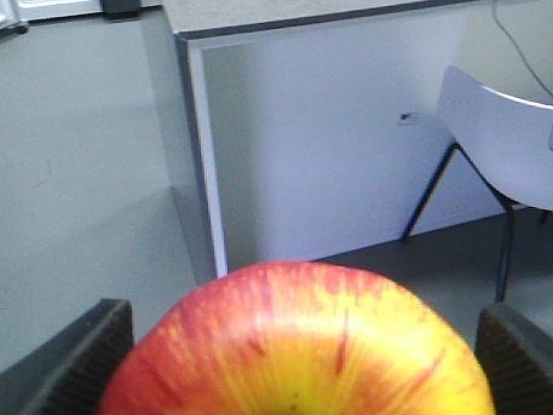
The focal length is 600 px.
depth of pixel 399,4	0.92m
depth of pixel 18,225	1.90m
depth of pixel 362,132	1.48m
depth of pixel 427,15	0.95m
depth of pixel 207,44	0.88m
depth of pixel 26,275	1.76m
lens-to-pixel 489,13 distance	1.34m
